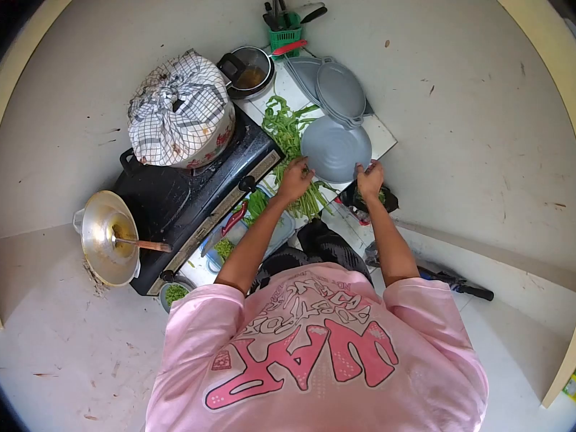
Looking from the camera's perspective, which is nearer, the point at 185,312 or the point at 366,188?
the point at 185,312

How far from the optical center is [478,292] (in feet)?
2.161

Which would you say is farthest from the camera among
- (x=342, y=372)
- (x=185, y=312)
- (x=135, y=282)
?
(x=135, y=282)

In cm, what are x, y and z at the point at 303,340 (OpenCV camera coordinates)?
(1.8, 15.7, 24.9)

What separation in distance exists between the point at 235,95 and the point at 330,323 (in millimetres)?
696

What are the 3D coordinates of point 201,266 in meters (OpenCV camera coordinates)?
(-0.317, 0.181, 0.753)

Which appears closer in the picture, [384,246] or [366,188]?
[384,246]

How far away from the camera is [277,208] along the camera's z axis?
0.520m

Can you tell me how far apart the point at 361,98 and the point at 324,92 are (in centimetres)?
11.6

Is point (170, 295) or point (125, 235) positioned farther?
point (170, 295)

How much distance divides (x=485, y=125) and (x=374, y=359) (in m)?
0.505

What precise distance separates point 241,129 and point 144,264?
54.1cm

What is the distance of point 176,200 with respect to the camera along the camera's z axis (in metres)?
0.608

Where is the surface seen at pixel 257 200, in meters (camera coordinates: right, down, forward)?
(-0.097, -0.049, 0.697)

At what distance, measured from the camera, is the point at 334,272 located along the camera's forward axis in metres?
0.477

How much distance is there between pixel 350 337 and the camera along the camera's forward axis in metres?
0.258

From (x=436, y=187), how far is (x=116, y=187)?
1126 mm

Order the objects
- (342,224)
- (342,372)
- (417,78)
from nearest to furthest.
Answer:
(342,372) < (417,78) < (342,224)

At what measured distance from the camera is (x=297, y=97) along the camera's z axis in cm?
68.7

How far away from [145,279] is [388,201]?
1.167 metres

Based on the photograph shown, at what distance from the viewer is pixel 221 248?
0.714 meters

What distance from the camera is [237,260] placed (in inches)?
16.30

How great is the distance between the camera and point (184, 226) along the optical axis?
2.029 feet
